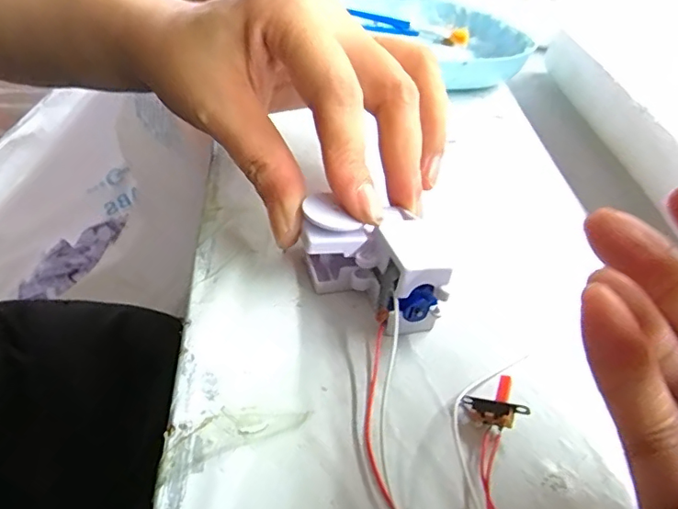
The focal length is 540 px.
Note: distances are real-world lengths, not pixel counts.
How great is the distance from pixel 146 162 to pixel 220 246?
16.99 inches

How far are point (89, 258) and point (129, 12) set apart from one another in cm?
66.3

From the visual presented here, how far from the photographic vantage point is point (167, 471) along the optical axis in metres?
0.135

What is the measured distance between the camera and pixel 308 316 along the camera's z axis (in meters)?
0.180

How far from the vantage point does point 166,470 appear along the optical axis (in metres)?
0.135

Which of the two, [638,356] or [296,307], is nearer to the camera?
[638,356]

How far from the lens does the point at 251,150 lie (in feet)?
0.613

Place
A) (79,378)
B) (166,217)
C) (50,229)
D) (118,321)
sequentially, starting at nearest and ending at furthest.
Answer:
1. (79,378)
2. (118,321)
3. (166,217)
4. (50,229)

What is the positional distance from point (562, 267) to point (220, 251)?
156 millimetres

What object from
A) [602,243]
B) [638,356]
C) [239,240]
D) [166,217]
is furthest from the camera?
[166,217]

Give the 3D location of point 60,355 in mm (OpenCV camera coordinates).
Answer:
(-174, 63, 336)

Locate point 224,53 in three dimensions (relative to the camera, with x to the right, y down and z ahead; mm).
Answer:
(-41, -72, 194)

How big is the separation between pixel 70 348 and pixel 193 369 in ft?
0.748

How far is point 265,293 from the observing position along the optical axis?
0.187m

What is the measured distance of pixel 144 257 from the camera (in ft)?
1.728

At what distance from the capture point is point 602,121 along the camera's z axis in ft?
0.948

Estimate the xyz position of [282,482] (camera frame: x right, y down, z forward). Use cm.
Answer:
(-1.4, 5.7, 13.5)

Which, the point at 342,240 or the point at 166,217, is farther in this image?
the point at 166,217

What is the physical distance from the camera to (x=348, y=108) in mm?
174

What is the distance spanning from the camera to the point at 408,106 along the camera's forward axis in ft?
0.628

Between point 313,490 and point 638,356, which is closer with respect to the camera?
point 638,356

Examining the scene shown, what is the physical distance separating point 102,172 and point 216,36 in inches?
27.17
